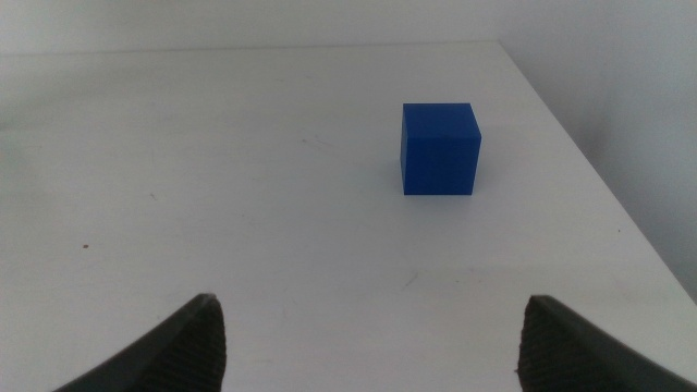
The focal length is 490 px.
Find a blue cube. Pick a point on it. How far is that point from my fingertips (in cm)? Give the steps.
Where the fingertips would meet: at (376, 326), depth ≈ 11.9 cm
Blue cube: at (441, 136), depth ≈ 34.0 cm
Forward = object depth − fingertip depth = 34.0 − 11.9 = 22.1 cm
Right of the fingertips ≈ 5.7 cm
Down from the fingertips ≈ -7.2 cm
Total distance = √(forward² + right² + down²) = √(22.1² + 5.7² + (-7.2)²) = 23.9 cm
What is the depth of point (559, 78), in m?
0.640
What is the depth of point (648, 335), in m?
0.267
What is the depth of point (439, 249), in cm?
32.4
